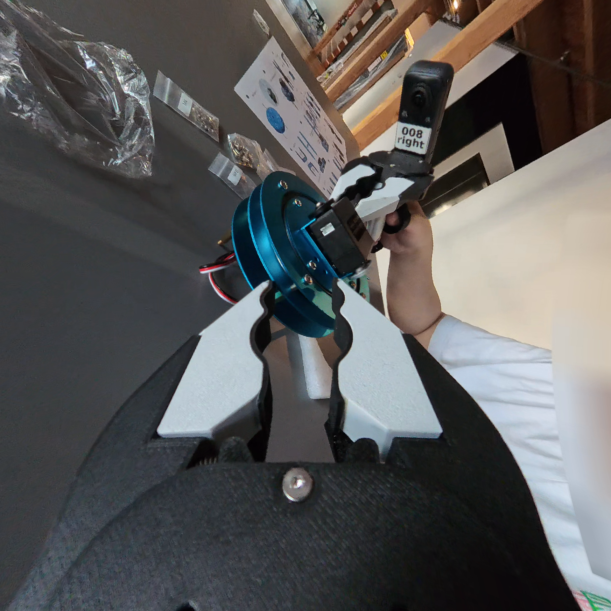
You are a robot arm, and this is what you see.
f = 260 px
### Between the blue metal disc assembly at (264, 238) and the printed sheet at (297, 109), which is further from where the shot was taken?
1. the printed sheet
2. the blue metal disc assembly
1

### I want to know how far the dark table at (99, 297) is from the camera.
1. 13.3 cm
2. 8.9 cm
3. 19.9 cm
1

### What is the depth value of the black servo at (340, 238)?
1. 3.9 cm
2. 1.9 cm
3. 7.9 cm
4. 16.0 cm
4

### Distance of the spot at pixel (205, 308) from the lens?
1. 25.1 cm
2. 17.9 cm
2

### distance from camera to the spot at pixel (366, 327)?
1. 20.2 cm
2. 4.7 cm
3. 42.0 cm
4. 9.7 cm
4

